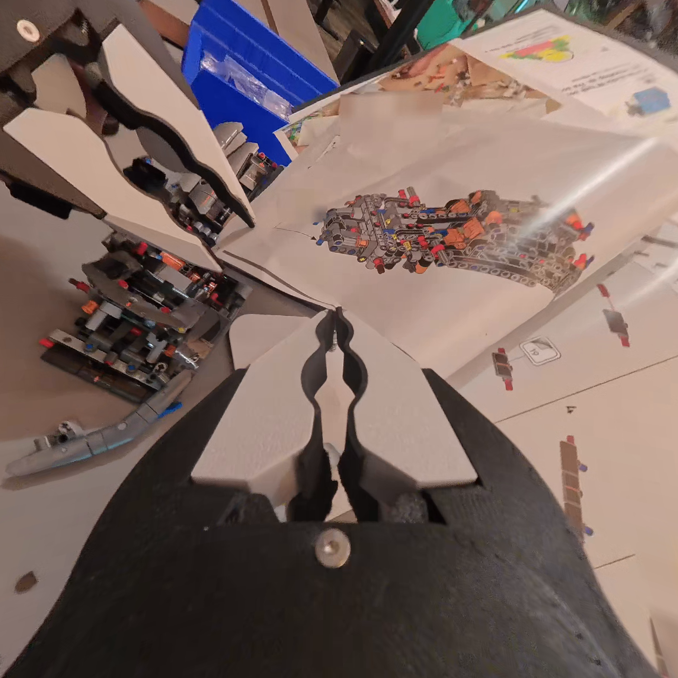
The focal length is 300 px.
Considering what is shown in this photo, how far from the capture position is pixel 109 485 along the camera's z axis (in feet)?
0.700

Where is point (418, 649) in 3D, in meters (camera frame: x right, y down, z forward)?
(0.010, 0.041, 0.039)

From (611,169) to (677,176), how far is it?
3.3cm

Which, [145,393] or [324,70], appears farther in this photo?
[324,70]

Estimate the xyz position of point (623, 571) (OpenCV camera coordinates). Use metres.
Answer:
(0.139, 0.113, 0.147)

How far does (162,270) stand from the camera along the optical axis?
0.844 feet

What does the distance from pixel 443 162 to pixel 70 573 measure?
1.167 feet

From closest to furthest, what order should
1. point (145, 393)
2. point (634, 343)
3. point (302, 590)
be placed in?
point (302, 590), point (634, 343), point (145, 393)

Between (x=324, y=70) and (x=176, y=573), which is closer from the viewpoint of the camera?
(x=176, y=573)

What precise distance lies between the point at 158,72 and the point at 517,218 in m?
0.199

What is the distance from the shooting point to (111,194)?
14.2 centimetres

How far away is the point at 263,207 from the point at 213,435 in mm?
195

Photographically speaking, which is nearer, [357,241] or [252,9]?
[357,241]

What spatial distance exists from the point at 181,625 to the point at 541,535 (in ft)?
0.199

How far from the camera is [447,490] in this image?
0.062 meters

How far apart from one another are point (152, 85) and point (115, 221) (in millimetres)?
69

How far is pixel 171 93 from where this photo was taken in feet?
0.500

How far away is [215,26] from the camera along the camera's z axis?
1.403ft

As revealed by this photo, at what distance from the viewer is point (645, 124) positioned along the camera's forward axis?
22.2cm

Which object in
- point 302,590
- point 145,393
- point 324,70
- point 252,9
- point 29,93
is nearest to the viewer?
point 302,590

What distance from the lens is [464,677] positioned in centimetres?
3.8

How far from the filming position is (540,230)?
0.532 ft

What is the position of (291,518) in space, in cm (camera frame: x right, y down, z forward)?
(-4.3, 16.3, 27.2)
